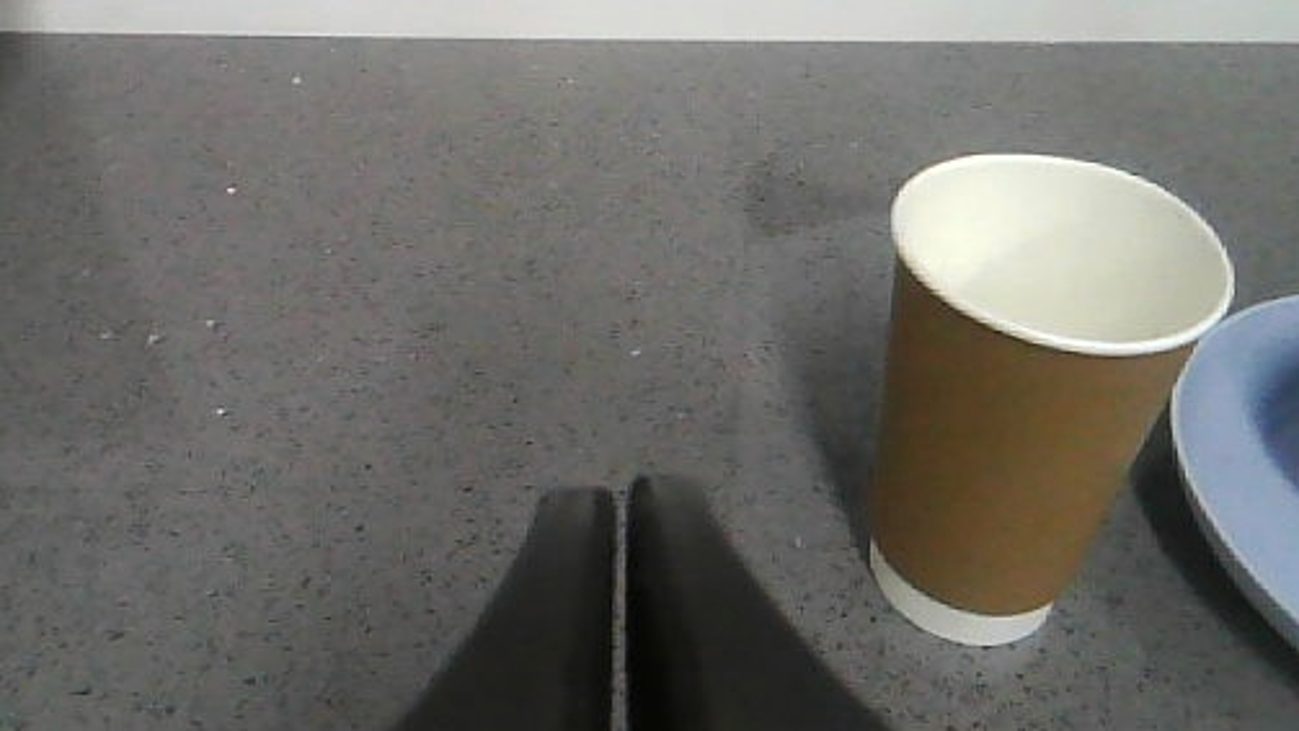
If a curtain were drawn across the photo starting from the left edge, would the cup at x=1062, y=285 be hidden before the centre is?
No
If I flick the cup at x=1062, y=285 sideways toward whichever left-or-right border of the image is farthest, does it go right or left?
Left
